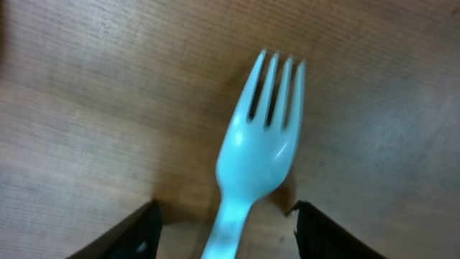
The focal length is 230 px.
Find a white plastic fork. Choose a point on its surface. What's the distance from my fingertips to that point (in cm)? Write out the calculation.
Where the fingertips would meet: at (228, 212), depth ≈ 9.5 cm
White plastic fork: at (259, 146), depth ≈ 8.0 cm
Forward = object depth - fingertip depth = 8.0 - 9.5 = -1.5 cm
Right of the fingertips ≈ 1.1 cm
Down from the fingertips ≈ -2.8 cm
Distance = √(forward² + right² + down²) = √((-1.5)² + 1.1² + (-2.8)²) = 3.4 cm
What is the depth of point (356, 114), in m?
0.092
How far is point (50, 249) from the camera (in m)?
0.100
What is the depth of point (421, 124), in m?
0.095
